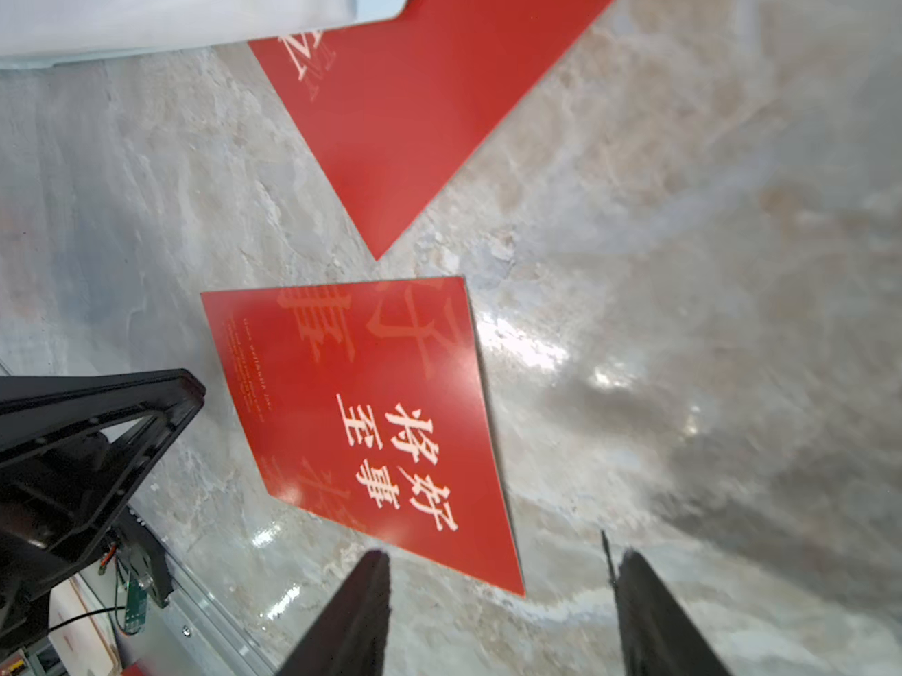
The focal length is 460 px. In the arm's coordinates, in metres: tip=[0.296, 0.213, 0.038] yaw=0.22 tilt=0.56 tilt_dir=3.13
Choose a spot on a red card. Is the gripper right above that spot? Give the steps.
Red card: pixel (350, 362)
Going straight down, the gripper lands at: (575, 486)
Gap right in the picture ≈ -0.082 m
Gap up in the picture ≈ 0.013 m
Picture right, in the arm's axes = (cos(yaw), sin(yaw)) = (cos(0.22), sin(0.22)) = (0.976, 0.218)
Picture up, in the arm's axes = (-sin(yaw), cos(yaw)) = (-0.218, 0.976)
Move = gap right × picture right + gap up × picture up = -0.082 × (0.976, 0.218) + 0.013 × (-0.218, 0.976) = (-0.083, -0.005) m
Target = tip + move = (0.296, 0.213) + (-0.083, -0.005) = (0.213, 0.208) m
Distance to move = √((-0.083)² + (-0.005)²) = 0.083 m
Lined up (within 0.02 m)? 0.083 ≥ 0.02, so no
